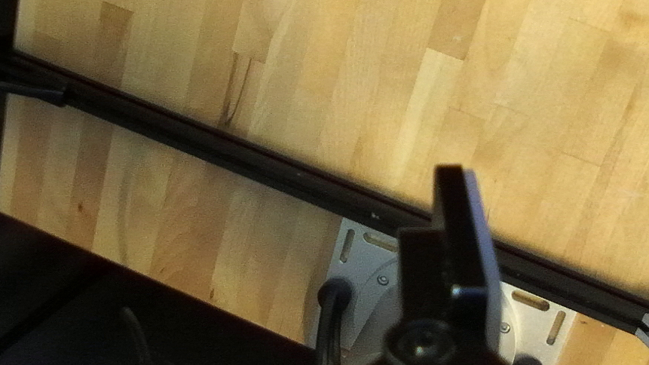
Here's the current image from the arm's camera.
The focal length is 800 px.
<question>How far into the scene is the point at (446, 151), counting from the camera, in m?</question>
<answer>Roughly 0.57 m.</answer>
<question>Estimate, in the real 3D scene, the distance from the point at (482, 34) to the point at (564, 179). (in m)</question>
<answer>Roughly 0.12 m.</answer>
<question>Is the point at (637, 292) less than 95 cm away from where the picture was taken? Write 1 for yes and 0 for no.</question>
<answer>1</answer>
